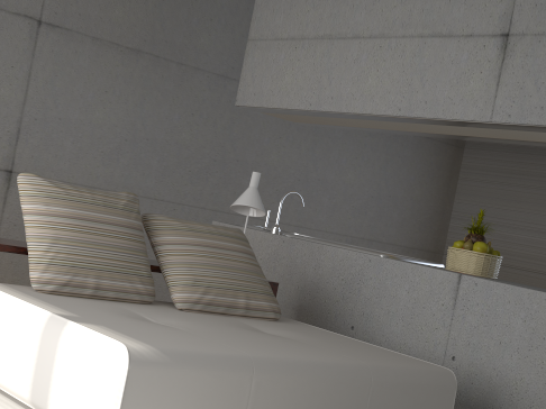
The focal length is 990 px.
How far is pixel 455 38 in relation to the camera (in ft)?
21.3

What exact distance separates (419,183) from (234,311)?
562cm

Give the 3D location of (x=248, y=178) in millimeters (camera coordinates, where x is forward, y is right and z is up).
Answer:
(9424, -232, 250)

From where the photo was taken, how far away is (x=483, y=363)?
19.6 ft

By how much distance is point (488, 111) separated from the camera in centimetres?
623

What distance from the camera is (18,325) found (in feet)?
15.0

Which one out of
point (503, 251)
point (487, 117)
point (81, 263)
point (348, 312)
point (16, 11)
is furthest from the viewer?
point (503, 251)

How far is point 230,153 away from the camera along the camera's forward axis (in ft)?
30.3

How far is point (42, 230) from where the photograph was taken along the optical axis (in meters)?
5.19

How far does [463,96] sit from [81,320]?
3116 mm

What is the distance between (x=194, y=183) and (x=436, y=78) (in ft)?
10.1

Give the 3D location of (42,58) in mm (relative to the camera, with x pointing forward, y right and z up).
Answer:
(7865, -1851, 1167)

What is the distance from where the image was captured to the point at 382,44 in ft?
22.9

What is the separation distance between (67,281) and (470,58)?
9.68ft

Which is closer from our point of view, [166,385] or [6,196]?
[166,385]

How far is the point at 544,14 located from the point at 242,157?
3874 millimetres

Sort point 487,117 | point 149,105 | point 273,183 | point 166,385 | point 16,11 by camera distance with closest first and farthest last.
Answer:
point 166,385 → point 487,117 → point 16,11 → point 149,105 → point 273,183

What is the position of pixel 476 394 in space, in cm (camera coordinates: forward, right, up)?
(597, 120, -113)

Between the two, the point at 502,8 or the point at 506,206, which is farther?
the point at 506,206

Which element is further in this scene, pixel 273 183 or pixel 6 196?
pixel 273 183

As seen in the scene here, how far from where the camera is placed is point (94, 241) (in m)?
5.32

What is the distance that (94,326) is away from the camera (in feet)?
14.1

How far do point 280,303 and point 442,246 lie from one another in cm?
450
